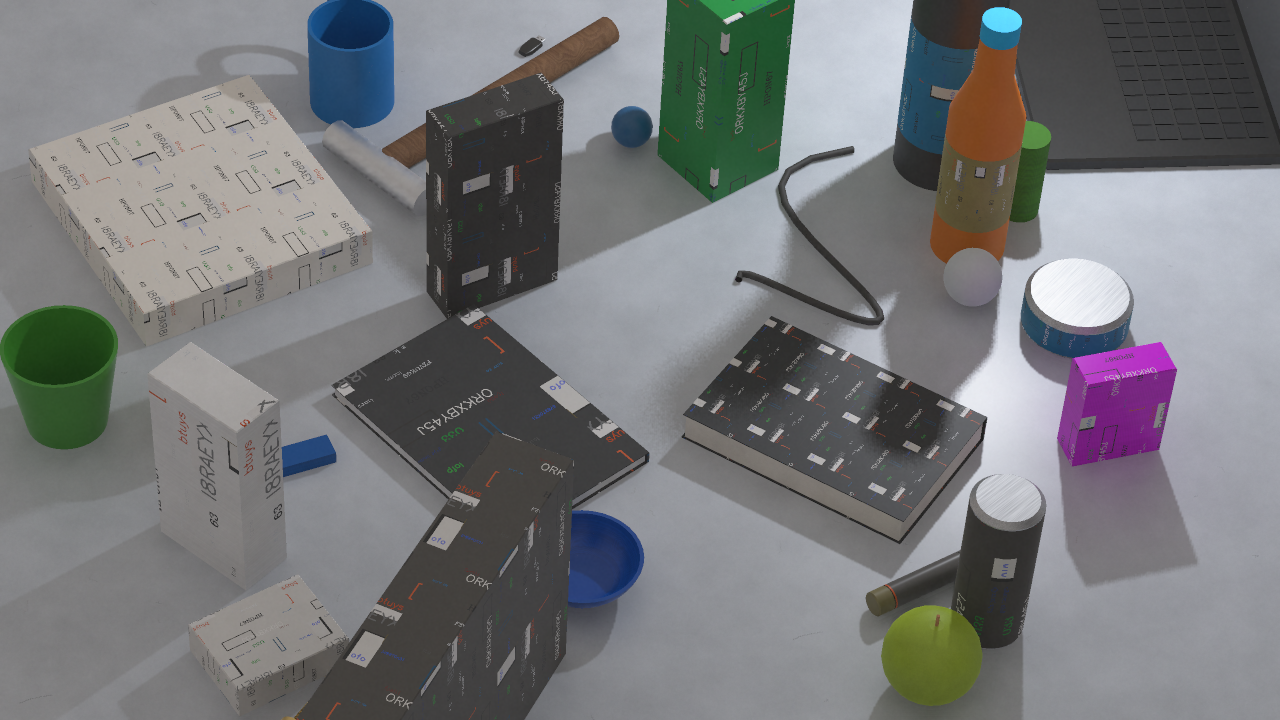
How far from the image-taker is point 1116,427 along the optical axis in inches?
96.91

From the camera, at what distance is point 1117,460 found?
8.158 ft

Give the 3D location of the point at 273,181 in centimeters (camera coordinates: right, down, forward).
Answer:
(-29.0, -14.1, 261.3)

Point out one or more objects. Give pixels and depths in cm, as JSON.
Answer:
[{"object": "book", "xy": [477, 397], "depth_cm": 248.8}]

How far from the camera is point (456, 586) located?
2.103 m

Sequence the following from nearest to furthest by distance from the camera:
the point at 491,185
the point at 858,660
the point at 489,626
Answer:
1. the point at 489,626
2. the point at 858,660
3. the point at 491,185

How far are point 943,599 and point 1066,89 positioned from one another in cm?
57.8

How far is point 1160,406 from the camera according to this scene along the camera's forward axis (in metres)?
2.459

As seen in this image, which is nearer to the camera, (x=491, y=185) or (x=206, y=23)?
(x=491, y=185)

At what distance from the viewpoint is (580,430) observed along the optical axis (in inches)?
97.20

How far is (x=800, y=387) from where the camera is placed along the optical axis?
2491 mm

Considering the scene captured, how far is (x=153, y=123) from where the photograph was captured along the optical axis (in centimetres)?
265.6

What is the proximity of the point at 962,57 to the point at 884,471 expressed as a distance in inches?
14.37

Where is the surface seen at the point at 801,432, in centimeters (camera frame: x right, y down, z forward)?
(12.0, 5.4, 245.8)

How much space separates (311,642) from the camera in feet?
7.508

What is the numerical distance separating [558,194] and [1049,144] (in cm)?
40.1

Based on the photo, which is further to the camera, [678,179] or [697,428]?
[678,179]

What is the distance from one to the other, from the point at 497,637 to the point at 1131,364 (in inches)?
22.14
